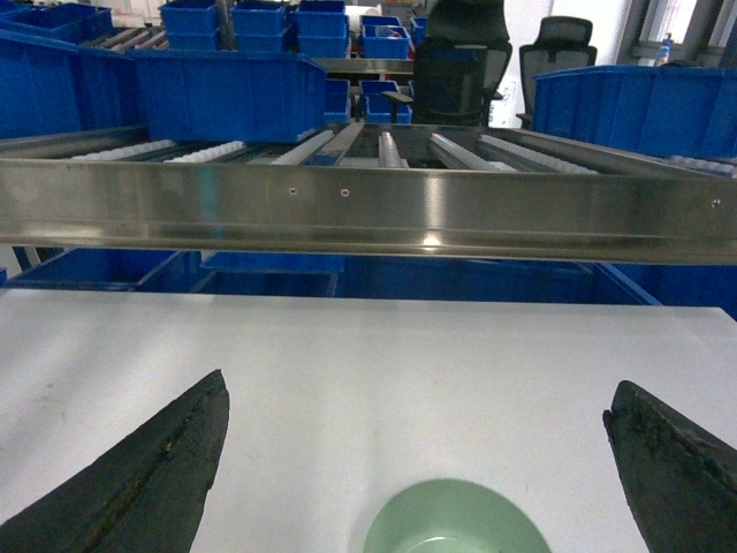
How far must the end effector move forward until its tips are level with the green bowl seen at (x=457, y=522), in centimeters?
12.9
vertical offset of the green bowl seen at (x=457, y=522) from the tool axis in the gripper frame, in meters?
down by 0.251
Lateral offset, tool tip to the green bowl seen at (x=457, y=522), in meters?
right by 0.045
